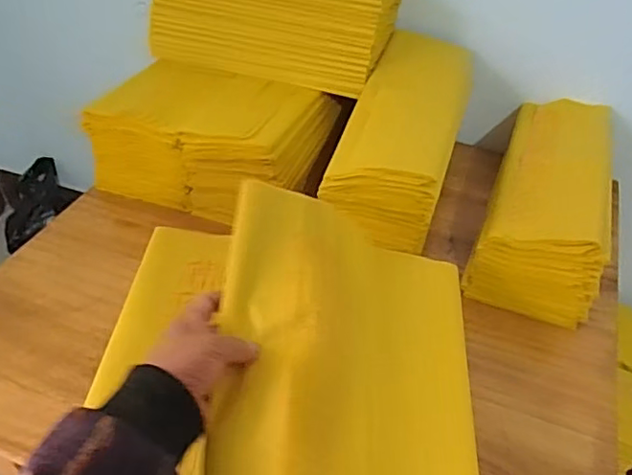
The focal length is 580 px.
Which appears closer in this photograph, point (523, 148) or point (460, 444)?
point (460, 444)

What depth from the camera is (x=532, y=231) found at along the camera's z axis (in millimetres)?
592

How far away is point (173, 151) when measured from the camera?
678 mm

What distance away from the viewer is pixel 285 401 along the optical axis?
398 millimetres

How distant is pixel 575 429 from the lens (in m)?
0.531

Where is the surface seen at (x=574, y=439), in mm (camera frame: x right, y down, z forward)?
(235, 184, 525)

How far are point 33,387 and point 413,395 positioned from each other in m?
0.356

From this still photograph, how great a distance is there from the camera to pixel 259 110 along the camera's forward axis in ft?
2.292

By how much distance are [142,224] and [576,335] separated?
51.7 centimetres

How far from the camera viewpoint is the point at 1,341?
1.910ft

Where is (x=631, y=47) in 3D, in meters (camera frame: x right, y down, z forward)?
(0.688, -0.414, 1.254)

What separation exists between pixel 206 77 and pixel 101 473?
1.849ft

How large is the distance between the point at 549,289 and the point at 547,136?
21.4cm

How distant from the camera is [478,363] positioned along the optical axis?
1.865 ft

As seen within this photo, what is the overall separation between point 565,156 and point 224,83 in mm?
431

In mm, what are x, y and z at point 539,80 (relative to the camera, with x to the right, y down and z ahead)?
(550, -385, 1414)

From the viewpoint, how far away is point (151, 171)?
69.3cm

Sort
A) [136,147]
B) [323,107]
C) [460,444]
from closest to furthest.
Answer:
1. [460,444]
2. [136,147]
3. [323,107]

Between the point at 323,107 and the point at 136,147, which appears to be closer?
the point at 136,147

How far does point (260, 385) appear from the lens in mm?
417

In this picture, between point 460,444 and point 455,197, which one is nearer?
point 460,444

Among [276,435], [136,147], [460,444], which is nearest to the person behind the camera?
[276,435]

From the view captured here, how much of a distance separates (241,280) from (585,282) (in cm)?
35.6
